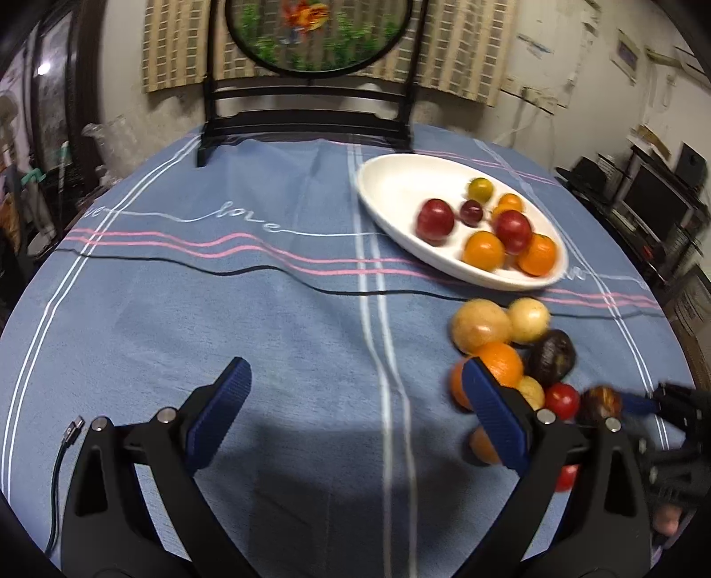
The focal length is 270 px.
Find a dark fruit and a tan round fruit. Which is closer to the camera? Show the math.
Dark fruit: at (435, 219), depth ≈ 22.9 cm
Tan round fruit: at (480, 322), depth ≈ 16.7 cm
Compare the depths: 16.7 < 22.9
Closer: tan round fruit
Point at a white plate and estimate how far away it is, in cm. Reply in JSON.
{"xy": [396, 185], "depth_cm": 31.7}
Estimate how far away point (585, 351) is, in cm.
18.3
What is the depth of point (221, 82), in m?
0.789
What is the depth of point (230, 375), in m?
0.093
